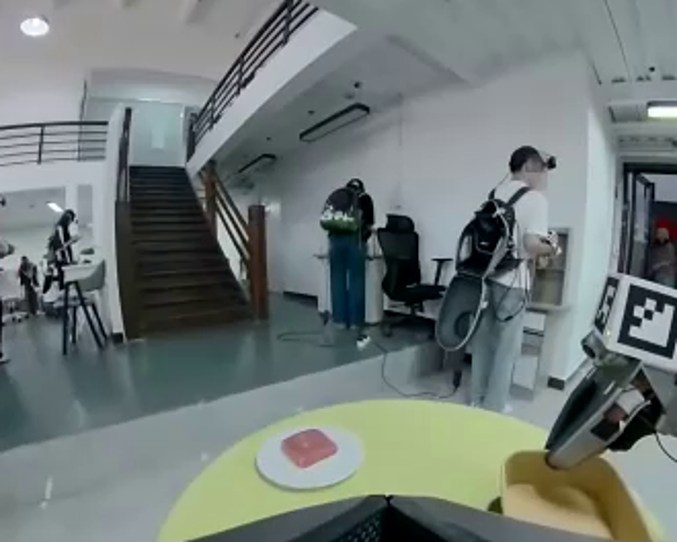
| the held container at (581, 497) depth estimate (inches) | 7.5 |
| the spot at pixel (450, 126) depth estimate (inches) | 114.2 |
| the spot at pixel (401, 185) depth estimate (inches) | 135.4 |
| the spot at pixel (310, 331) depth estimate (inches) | 114.8 |
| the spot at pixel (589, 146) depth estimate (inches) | 76.4 |
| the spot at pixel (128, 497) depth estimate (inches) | 42.5 |
